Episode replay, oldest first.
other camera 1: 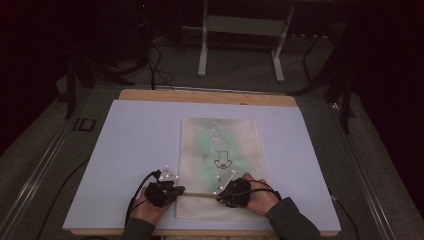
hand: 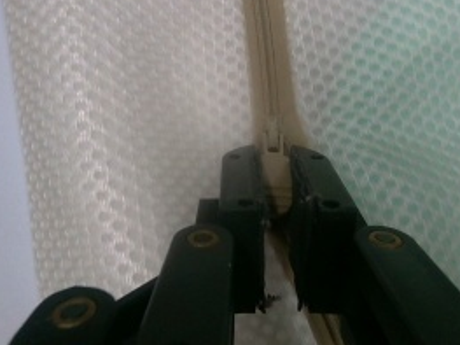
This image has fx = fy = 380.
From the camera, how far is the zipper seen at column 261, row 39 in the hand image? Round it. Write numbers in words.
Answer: Eleven centimetres
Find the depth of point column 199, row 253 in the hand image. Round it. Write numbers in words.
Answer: Seven centimetres
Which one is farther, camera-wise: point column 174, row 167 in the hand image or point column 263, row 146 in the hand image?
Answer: Point column 174, row 167 in the hand image
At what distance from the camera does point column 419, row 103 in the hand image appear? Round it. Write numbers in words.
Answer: Twelve centimetres
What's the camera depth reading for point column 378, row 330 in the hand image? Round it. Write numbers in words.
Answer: Six centimetres
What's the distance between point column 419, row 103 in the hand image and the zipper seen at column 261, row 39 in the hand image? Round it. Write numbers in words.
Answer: Six centimetres
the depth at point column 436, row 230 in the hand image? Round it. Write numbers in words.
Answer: Twelve centimetres
